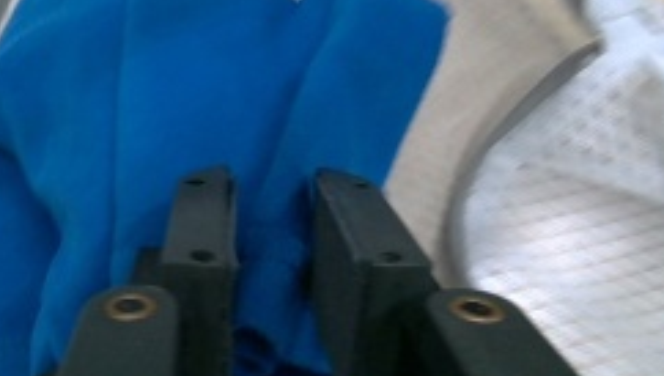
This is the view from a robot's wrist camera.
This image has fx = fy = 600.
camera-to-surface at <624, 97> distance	0.194m
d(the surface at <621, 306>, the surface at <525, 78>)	0.092m
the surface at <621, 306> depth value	0.201m
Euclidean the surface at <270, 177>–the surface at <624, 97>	0.133m
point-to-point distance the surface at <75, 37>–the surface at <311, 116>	0.052m
